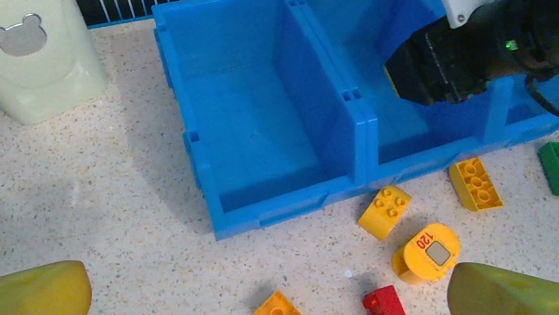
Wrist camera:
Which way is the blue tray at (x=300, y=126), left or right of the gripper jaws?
Right, that's it.

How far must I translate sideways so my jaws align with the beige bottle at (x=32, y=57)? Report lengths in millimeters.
Estimate: 238 millimeters to the left.

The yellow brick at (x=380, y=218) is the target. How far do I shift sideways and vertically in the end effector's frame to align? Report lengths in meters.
Aligning the claw with the yellow brick at (x=380, y=218) in the gripper's own frame takes 0.117 meters to the right and 0.161 meters down.

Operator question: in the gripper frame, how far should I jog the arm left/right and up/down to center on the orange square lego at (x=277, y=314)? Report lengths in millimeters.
You'd move 10 millimeters to the right and 207 millimeters down.

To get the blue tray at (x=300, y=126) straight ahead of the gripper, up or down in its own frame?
To aim directly at the blue tray at (x=300, y=126), the end effector must shift, in its own frame, down.

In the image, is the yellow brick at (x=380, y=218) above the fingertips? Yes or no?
Yes.

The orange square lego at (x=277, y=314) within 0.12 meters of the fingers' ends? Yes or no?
No

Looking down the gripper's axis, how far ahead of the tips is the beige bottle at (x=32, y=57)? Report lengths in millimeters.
Approximately 291 millimeters.

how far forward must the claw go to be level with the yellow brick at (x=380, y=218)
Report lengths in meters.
0.234 meters more.

